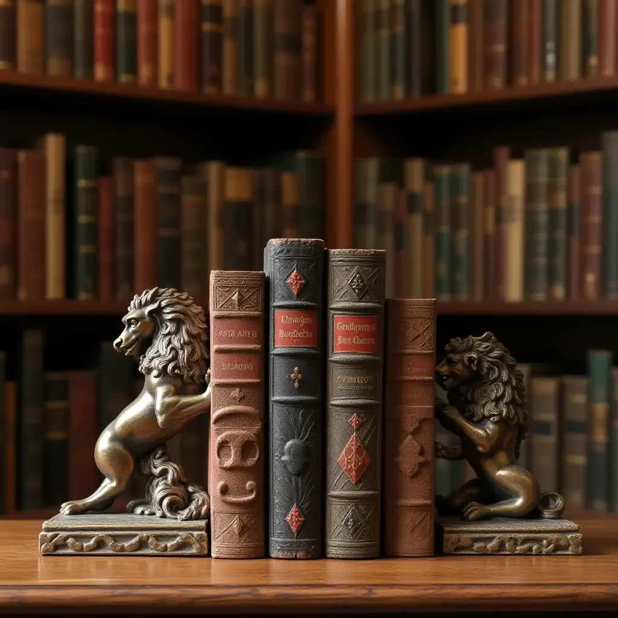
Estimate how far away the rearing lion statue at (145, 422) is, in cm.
126.4
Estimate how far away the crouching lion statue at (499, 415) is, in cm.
127.5
